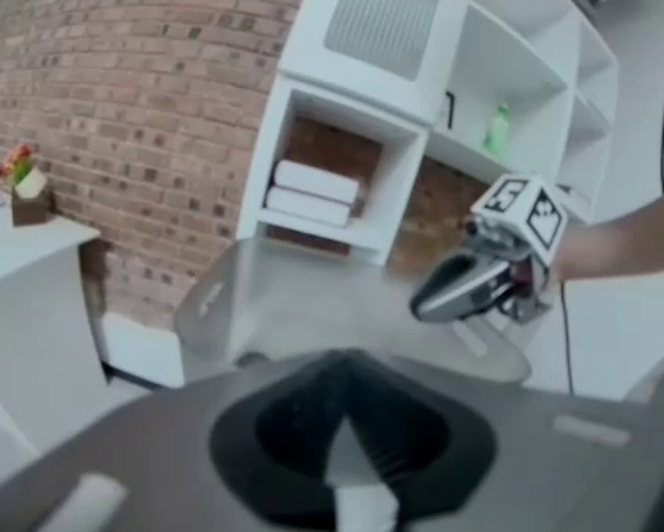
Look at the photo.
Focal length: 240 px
Q: Which is the more faraway one, point (331, 144) or point (172, 288)?
[A] point (331, 144)
[B] point (172, 288)
A: [B]
Q: The box @ (315, 180) nearer to the lens than point (431, 214)?
[A] Yes
[B] No
A: [A]
Q: Give me the depth of point (480, 340).
[A] 23 inches
[B] 12 inches
[C] 3 inches
[D] 6 inches
A: [B]
Q: Depth of point (375, 142) from the viewer?
[A] 26 inches
[B] 46 inches
A: [A]
Q: How far from the box @ (315, 180) is point (331, 144)?
[A] 29 inches
[B] 18 inches
[C] 11 inches
A: [C]
Q: In this picture, how far from the camera is point (469, 107)?
[A] 49 inches
[B] 107 inches
[C] 23 inches
A: [C]
